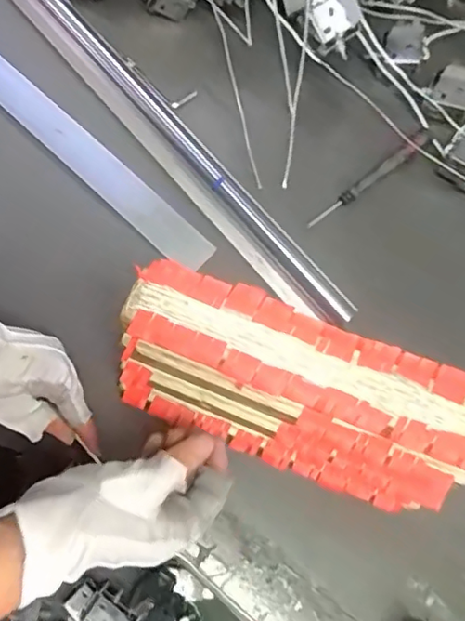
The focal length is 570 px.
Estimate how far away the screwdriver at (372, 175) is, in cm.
51.5
